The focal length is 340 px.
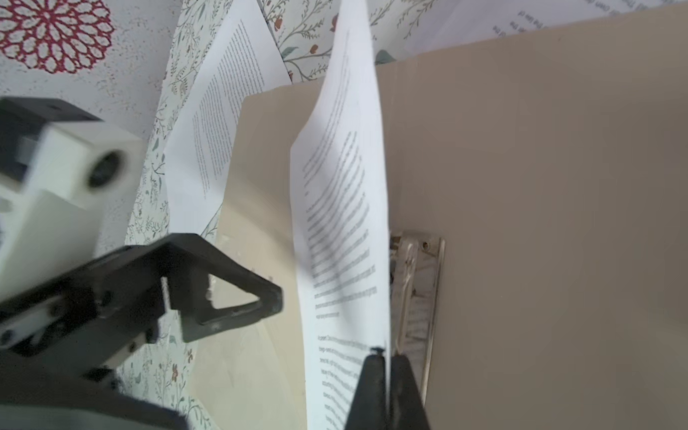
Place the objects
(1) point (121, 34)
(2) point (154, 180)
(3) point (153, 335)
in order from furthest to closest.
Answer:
(1) point (121, 34) → (2) point (154, 180) → (3) point (153, 335)

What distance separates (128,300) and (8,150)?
9.0 centimetres

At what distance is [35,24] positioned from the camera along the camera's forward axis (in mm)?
599

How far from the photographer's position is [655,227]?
0.12m

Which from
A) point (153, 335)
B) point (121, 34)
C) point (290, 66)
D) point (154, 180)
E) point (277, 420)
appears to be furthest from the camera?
point (121, 34)

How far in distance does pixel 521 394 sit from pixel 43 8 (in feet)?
2.71

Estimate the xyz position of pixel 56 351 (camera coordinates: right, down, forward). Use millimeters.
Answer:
(-132, 58, 183)

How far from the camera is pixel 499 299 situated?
161 millimetres

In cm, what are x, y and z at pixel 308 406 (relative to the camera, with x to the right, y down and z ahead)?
(-2.3, 12.3, 25.2)

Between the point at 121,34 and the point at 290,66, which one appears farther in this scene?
the point at 121,34

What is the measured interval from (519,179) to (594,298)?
58 millimetres

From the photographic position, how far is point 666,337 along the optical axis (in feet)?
0.37

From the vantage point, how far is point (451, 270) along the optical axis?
0.593ft

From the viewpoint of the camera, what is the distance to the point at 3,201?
17.2 cm

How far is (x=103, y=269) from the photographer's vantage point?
0.660 feet

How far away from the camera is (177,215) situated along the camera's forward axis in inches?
19.99

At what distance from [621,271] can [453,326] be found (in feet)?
0.27

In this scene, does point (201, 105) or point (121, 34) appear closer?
point (201, 105)

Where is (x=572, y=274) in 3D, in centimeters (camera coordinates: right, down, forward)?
(10.0, 2.4, 13.7)

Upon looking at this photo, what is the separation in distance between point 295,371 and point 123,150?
184 mm

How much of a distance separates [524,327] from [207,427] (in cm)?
34.0

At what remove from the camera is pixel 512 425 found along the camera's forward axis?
15.3 cm

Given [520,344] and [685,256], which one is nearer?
[685,256]
